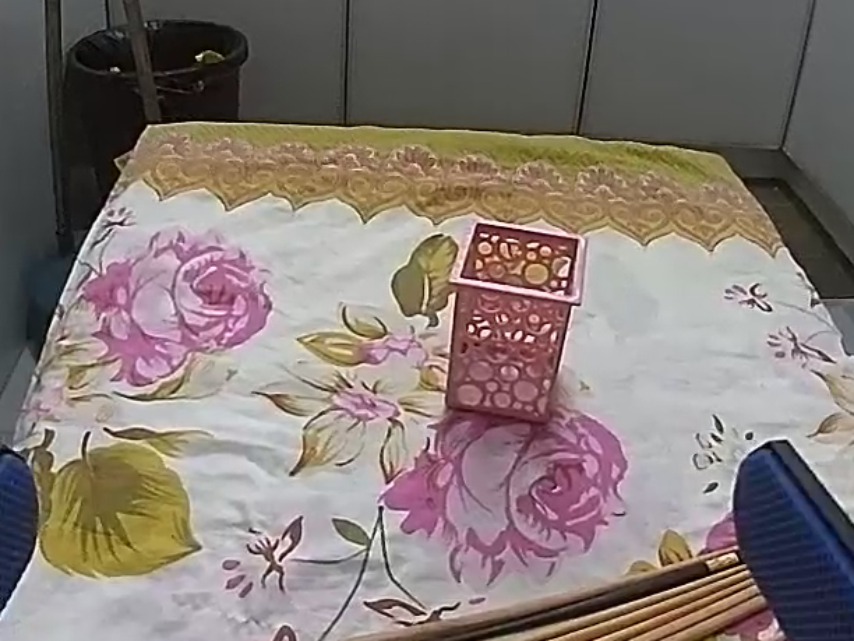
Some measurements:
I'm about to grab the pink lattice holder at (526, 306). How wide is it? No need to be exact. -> 7 cm
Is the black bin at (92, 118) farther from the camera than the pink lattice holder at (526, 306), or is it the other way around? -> the black bin
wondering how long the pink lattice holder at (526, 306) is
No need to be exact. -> 12 cm
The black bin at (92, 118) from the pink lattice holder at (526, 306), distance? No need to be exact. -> 83 cm
